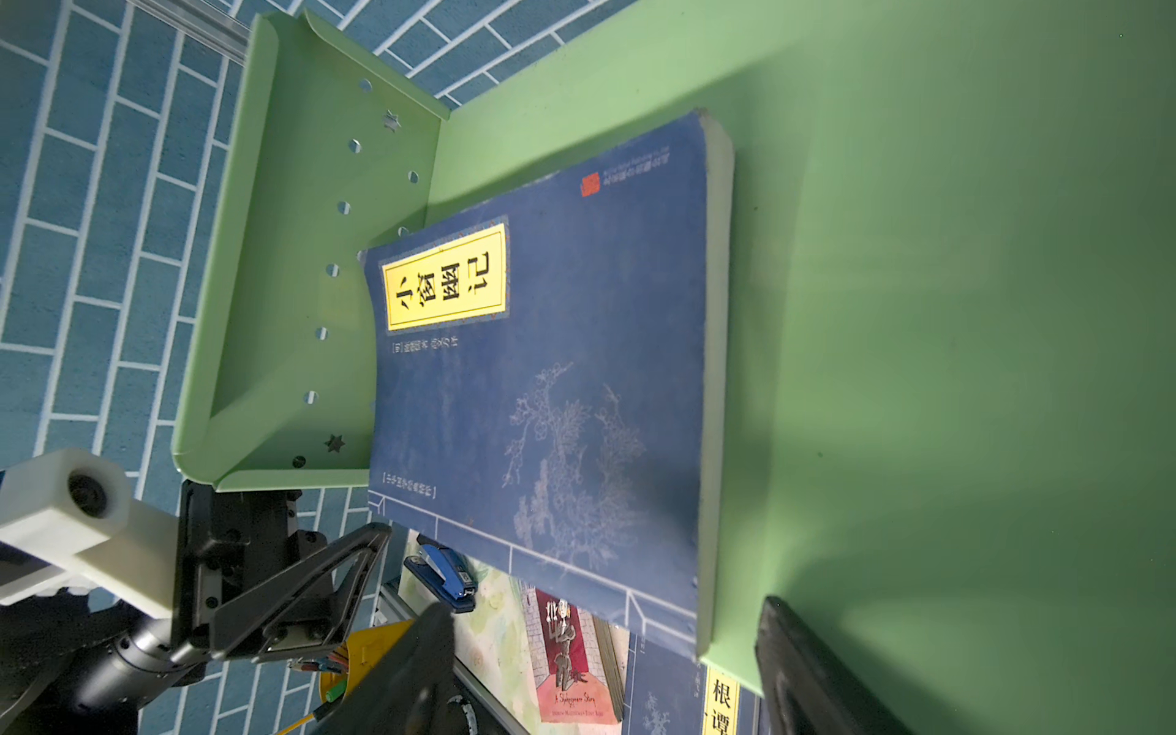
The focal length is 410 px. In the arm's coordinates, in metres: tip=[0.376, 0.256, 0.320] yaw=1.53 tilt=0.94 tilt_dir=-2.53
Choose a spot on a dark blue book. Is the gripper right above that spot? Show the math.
Dark blue book: at (549, 304)
Spot straight below the gripper: (634, 606)
Gap right in the image ≈ -0.026 m
Gap up in the image ≈ 0.083 m
Image right, in the arm's axes = (cos(yaw), sin(yaw)) = (cos(1.53), sin(1.53)) = (0.041, 0.999)
Image up, in the arm's axes = (-sin(yaw), cos(yaw)) = (-0.999, 0.041)
Move = gap right · image right + gap up · image up = -0.026 · (0.041, 0.999) + 0.083 · (-0.999, 0.041) = (-0.084, -0.023) m
New position = tip + move = (0.376, 0.256) + (-0.084, -0.023) = (0.292, 0.233) m
Distance to move = √((-0.084)² + (-0.023)²) = 0.087 m
Lined up (within 0.02 m)? 0.087 ≥ 0.02, so no
